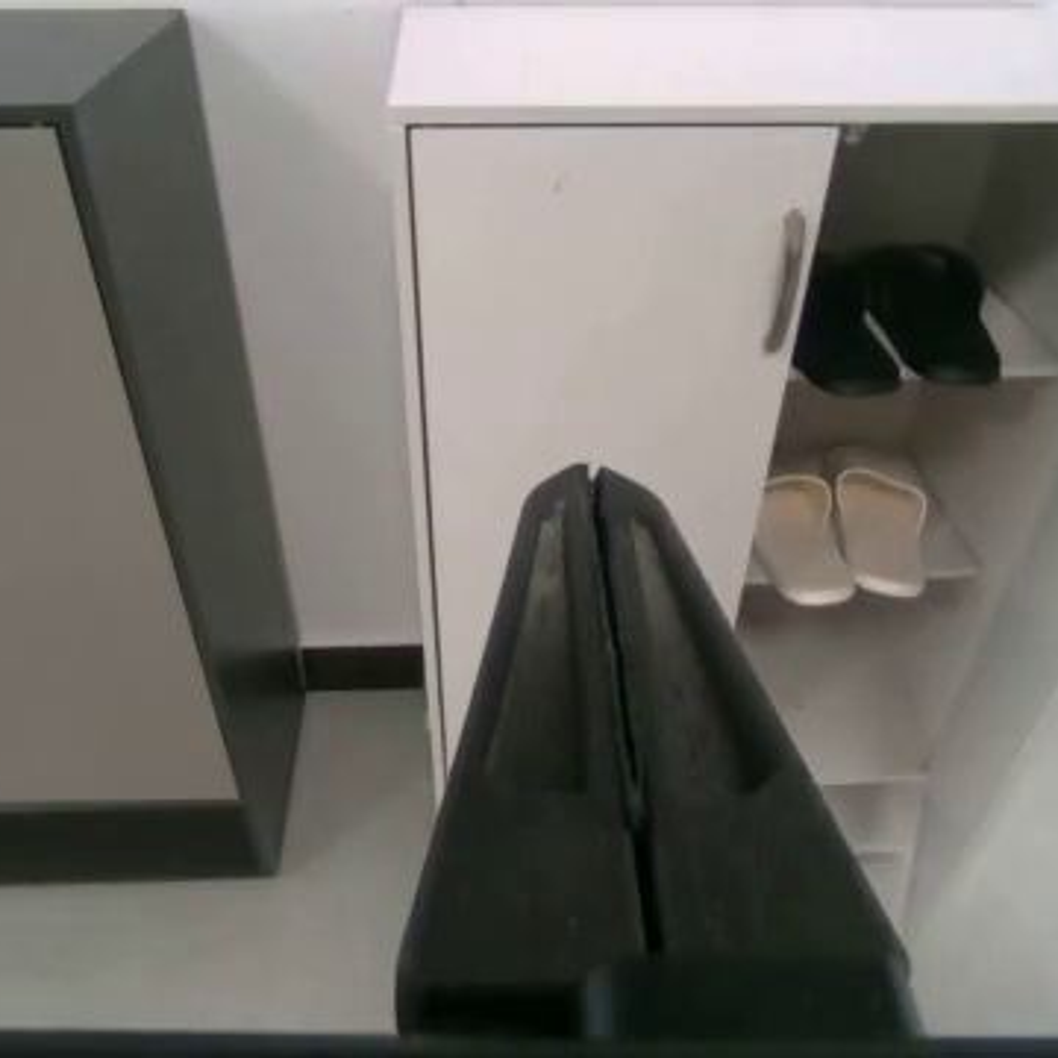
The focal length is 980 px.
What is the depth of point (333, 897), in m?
1.01
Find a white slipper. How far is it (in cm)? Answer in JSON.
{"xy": [880, 486], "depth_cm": 91.7}
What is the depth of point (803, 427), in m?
0.98
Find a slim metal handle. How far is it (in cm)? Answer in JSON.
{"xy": [794, 216], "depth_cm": 57.3}
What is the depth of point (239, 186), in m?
0.83
